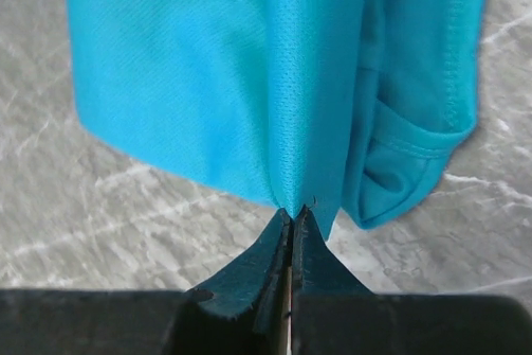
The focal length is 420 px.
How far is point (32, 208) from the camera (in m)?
0.295
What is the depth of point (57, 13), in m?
0.250
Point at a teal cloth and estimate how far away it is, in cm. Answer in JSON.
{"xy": [281, 60], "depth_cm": 12.9}
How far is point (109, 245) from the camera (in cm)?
27.0
